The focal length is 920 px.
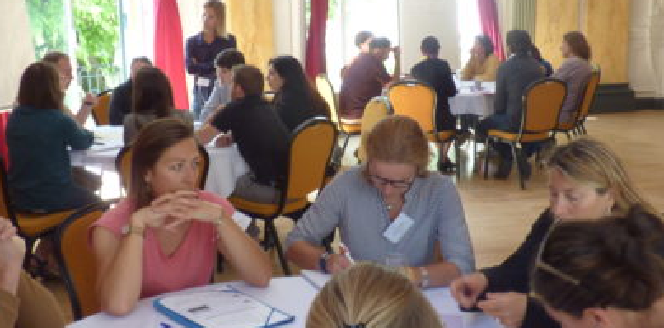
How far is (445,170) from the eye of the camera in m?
8.05

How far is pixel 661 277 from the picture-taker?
149 centimetres

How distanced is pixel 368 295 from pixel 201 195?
61.7 inches

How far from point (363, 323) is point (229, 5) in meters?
8.21

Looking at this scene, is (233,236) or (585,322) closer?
(585,322)

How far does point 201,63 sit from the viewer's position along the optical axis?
7.83 meters

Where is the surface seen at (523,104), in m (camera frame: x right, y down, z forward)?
(1.53, -0.47, 7.30)

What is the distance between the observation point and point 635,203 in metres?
2.48

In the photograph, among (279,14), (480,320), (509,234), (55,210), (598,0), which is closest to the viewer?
(480,320)

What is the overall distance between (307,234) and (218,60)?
3.62m

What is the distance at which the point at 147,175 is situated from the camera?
2.67m

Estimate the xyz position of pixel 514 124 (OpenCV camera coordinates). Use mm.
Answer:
(1511, -325, 7521)

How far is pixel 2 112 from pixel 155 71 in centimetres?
183

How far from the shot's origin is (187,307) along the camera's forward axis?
7.61ft

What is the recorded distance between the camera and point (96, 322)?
2312mm

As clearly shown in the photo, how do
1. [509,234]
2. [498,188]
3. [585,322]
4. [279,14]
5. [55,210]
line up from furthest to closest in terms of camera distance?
1. [279,14]
2. [498,188]
3. [509,234]
4. [55,210]
5. [585,322]

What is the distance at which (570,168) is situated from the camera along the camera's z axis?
8.17 feet

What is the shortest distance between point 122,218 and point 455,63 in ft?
28.4

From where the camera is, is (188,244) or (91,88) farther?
(91,88)

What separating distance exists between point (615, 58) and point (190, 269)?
10.0m

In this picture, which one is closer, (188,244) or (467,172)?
(188,244)

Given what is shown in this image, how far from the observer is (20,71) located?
258 inches

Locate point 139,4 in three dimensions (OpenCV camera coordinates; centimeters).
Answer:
(-183, -152, 879)
